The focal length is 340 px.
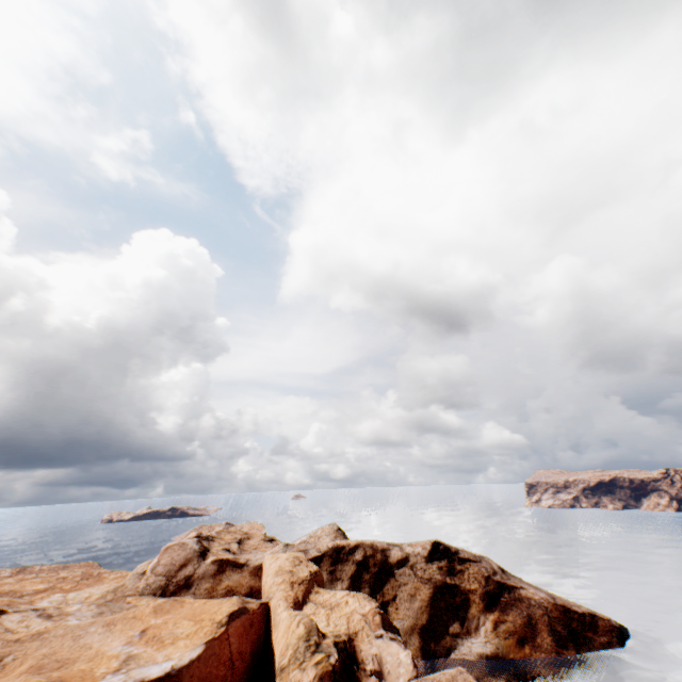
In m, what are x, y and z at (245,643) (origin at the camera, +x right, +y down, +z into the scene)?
(-6.66, 21.10, 23.81)

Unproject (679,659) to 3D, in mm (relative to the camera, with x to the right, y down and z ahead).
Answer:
(32587, 30637, 32844)

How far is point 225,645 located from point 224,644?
7.2 inches

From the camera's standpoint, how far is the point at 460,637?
35562 mm

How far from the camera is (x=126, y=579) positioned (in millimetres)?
40250

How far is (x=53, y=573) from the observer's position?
4272 cm

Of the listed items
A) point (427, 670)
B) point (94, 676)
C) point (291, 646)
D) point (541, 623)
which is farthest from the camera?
point (541, 623)

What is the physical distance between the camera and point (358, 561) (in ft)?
131

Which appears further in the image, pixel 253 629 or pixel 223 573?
pixel 223 573

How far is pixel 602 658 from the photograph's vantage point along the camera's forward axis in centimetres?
3338

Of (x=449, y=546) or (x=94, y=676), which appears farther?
(x=449, y=546)

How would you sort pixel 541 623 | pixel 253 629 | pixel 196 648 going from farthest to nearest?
1. pixel 541 623
2. pixel 253 629
3. pixel 196 648

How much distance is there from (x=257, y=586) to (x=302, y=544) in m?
8.36

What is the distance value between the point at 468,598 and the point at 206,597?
93.6 ft

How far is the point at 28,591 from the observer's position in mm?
37625

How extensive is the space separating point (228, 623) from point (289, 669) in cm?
484

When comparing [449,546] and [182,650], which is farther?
[449,546]

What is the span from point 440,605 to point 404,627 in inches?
177

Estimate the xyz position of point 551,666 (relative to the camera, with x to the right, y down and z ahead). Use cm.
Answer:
(1996, 3088, 3234)

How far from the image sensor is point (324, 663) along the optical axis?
21.5 meters

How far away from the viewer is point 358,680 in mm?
22125

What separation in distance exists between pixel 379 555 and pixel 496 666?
555 inches

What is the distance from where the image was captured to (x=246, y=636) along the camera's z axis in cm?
2412
